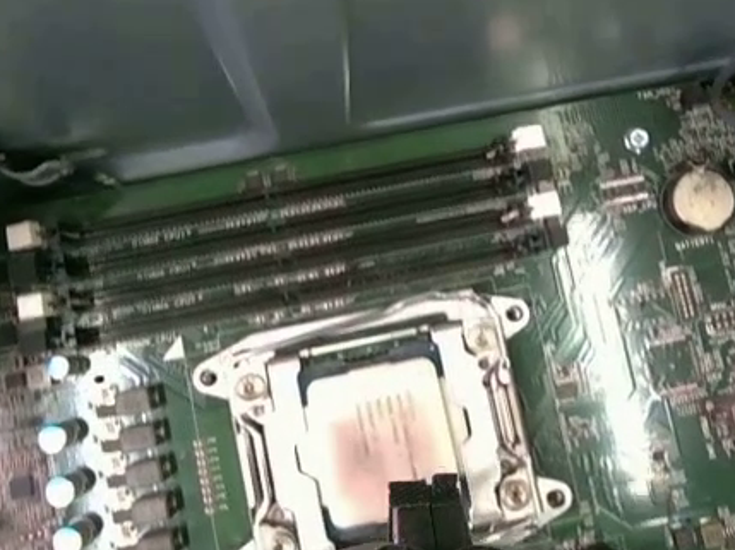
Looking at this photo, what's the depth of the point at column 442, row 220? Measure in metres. The point at column 442, row 220 sits about 0.209 m away.
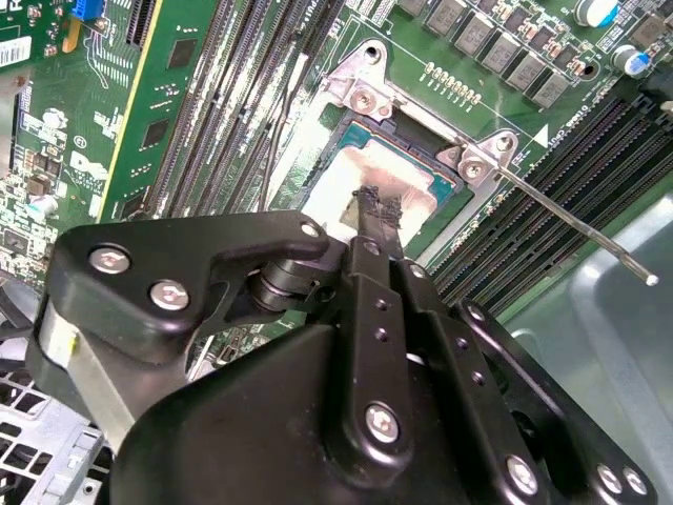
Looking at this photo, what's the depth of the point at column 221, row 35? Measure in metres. The point at column 221, row 35 sits about 0.134 m away.
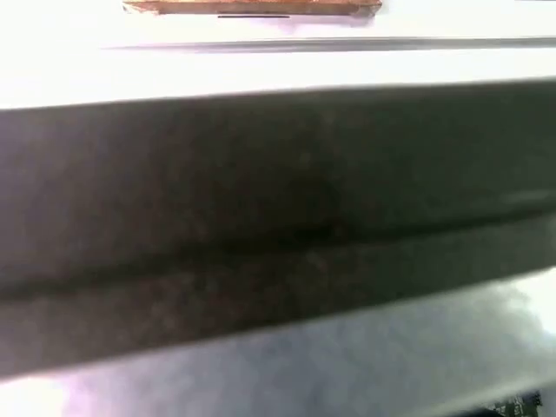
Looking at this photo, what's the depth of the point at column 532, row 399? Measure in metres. The point at column 532, row 399 sits about 0.184 m away.
